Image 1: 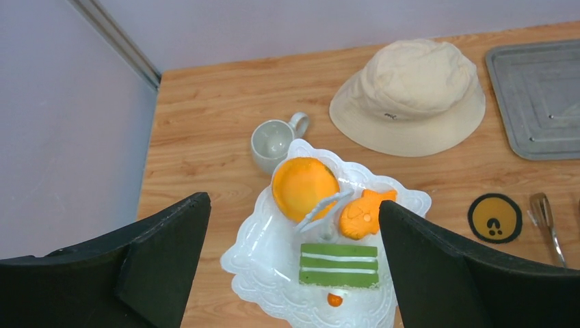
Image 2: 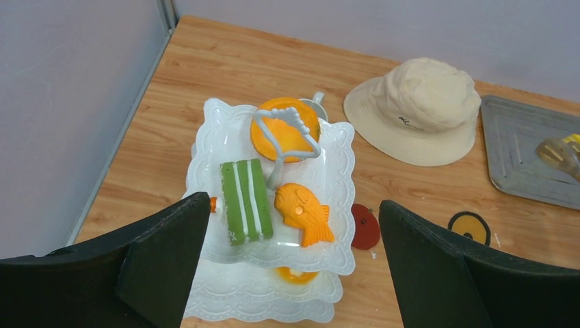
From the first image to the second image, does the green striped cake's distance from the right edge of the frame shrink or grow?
grow

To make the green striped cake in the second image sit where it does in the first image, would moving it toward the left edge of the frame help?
no

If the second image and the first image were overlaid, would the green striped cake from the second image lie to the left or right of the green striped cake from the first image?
left

